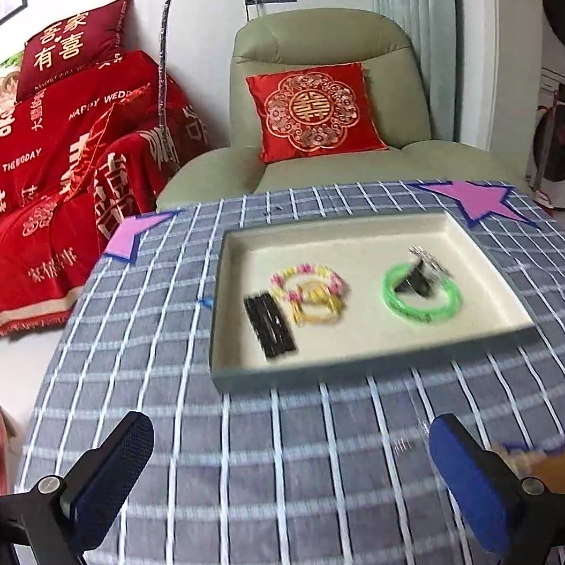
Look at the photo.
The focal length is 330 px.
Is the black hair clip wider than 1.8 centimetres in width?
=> yep
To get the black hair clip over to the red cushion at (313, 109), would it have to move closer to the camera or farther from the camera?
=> farther
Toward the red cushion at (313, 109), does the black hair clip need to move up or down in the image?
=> up
